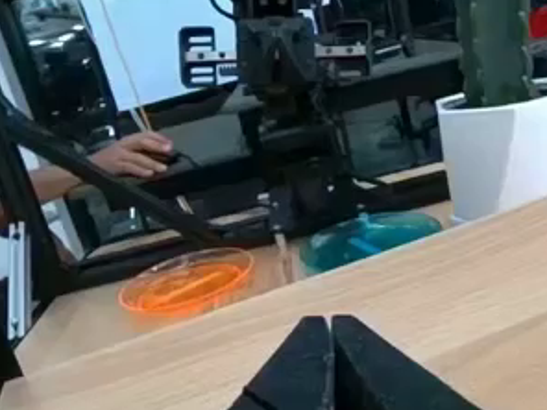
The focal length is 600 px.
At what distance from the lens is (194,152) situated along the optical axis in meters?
1.242

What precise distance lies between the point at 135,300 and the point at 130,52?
127.74 inches

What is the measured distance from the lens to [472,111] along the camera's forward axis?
56.2 centimetres

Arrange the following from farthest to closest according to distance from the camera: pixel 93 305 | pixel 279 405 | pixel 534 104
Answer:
pixel 93 305, pixel 534 104, pixel 279 405

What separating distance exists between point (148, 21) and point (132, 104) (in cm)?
50.7

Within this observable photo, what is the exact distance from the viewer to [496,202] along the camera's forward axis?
1.913 ft

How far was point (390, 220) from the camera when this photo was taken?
2.416 ft

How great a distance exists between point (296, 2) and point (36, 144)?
372 millimetres

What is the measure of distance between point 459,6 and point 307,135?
0.778 feet

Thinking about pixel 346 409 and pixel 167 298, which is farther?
pixel 167 298

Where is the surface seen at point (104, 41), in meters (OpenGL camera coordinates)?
(-1.024, 0.989, -3.705)

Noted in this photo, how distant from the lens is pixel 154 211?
2.587ft

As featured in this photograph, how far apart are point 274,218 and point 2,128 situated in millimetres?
356

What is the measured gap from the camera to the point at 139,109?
376.9cm

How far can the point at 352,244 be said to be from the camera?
683 mm

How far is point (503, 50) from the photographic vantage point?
55.7 cm

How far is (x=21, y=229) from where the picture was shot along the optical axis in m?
0.768

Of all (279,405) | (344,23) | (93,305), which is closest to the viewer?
(279,405)

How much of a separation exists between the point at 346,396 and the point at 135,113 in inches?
151.34

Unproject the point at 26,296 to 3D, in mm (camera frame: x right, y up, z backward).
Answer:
(-301, -112, -731)

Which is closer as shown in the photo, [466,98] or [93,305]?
[466,98]

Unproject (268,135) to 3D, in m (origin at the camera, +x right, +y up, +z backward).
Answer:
(-0.005, 0.083, -0.735)
